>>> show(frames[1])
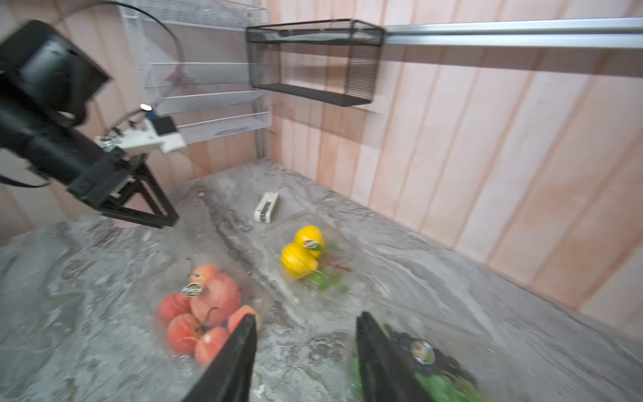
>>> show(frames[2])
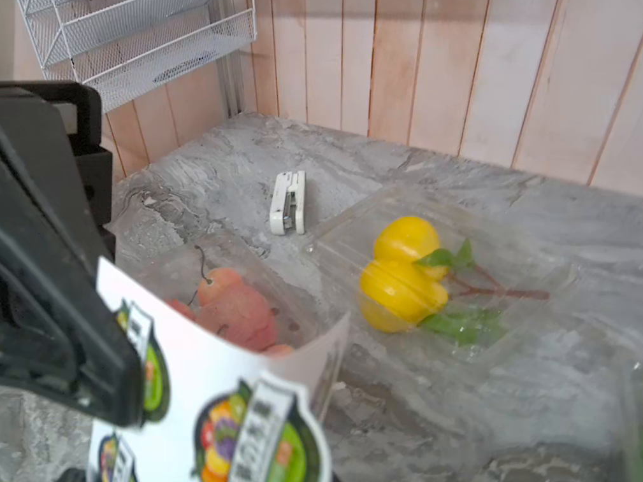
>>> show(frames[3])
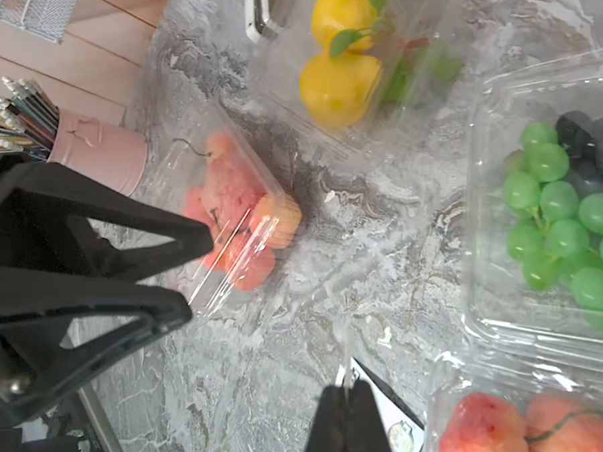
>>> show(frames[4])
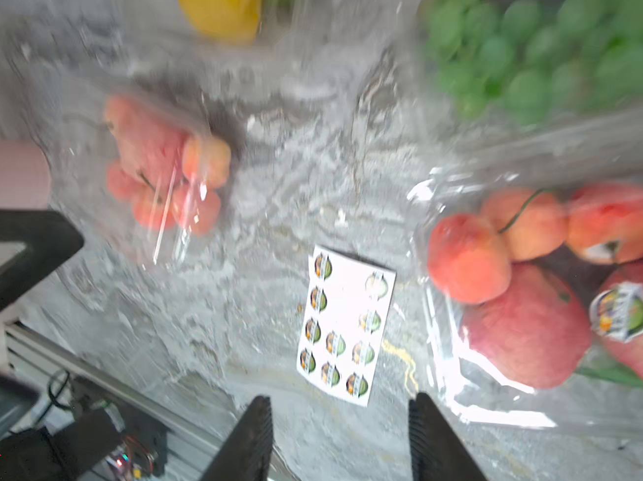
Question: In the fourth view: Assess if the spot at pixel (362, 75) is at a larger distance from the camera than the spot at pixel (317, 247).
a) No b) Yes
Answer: a

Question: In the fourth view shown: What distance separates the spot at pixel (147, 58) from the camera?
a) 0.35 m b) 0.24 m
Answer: a

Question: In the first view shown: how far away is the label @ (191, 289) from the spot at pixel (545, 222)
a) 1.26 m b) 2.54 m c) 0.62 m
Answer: c

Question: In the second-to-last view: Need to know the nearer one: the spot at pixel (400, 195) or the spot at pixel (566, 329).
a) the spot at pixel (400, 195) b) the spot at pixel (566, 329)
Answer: b

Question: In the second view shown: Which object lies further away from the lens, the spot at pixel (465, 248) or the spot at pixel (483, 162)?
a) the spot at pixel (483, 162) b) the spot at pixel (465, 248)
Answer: a

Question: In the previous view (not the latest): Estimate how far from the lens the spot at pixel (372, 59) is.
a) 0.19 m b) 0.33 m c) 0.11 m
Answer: b

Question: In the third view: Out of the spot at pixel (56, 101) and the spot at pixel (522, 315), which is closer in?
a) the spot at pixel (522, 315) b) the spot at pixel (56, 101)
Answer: a

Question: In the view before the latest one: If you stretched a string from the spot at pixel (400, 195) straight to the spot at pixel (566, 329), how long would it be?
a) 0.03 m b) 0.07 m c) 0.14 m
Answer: c

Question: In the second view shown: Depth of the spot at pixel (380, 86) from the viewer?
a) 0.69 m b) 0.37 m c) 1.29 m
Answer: a

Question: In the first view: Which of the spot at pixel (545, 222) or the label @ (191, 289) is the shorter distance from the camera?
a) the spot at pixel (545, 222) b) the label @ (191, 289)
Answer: b

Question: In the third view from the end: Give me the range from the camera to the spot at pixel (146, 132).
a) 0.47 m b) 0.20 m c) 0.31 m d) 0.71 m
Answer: d

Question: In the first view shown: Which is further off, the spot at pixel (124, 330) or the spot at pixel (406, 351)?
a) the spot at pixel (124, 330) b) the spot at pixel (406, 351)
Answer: a

